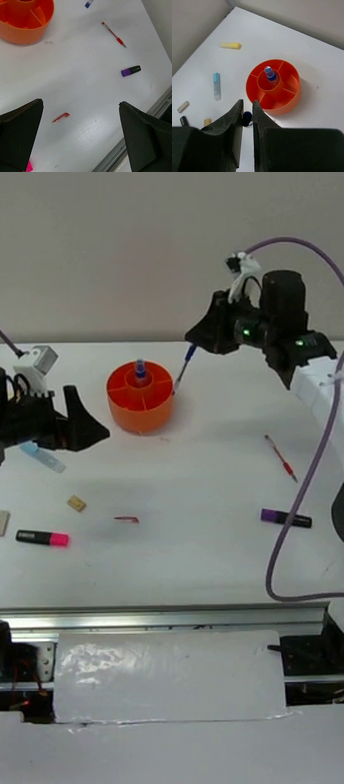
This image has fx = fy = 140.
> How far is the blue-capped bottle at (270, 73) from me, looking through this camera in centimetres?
32.8 centimeters
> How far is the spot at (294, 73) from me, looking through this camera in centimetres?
39.7 centimeters
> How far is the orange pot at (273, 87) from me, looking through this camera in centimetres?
36.8 centimeters
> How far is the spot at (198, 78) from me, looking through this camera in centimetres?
61.8 centimeters
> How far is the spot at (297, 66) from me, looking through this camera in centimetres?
47.2 centimeters
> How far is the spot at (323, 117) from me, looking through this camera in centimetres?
38.9 centimeters
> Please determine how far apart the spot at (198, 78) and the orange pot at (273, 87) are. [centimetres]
40.0 centimeters
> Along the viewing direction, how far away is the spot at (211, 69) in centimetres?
60.8 centimeters
